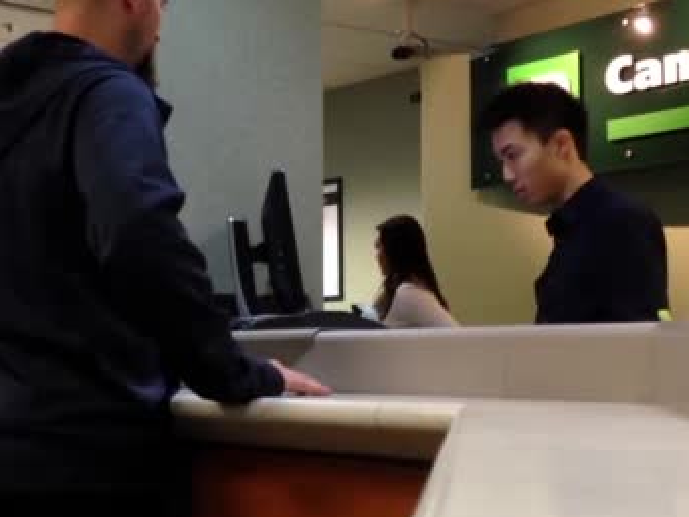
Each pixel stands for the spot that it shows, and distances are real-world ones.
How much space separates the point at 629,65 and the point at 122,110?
14.0ft

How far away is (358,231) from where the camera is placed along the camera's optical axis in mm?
7708

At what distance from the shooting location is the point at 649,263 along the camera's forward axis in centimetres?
209

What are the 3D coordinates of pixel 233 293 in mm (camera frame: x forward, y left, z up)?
(2842, 255, -81)

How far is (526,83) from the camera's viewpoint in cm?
235

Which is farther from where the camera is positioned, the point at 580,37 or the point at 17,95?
the point at 580,37

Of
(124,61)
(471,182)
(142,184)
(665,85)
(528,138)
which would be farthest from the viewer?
(471,182)

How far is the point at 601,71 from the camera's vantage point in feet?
17.8

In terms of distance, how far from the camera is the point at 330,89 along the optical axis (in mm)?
7847

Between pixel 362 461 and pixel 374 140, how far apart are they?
6443mm

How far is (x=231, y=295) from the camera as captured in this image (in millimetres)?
2816

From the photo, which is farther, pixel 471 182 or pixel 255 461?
pixel 471 182

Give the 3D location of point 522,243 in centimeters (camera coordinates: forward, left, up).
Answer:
(593, -84, 7)

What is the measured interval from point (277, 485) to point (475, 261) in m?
4.85

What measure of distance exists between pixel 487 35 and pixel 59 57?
519 cm

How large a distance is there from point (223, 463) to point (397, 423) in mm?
349

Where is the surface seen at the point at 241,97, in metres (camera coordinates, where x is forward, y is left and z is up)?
(3.01, 0.25, 0.39)

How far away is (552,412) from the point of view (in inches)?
44.7

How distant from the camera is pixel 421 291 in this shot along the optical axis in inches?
163

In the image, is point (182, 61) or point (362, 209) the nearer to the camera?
point (182, 61)

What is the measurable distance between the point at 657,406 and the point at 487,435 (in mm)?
448

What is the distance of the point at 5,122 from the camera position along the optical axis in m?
1.40

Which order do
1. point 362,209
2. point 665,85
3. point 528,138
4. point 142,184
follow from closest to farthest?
point 142,184, point 528,138, point 665,85, point 362,209
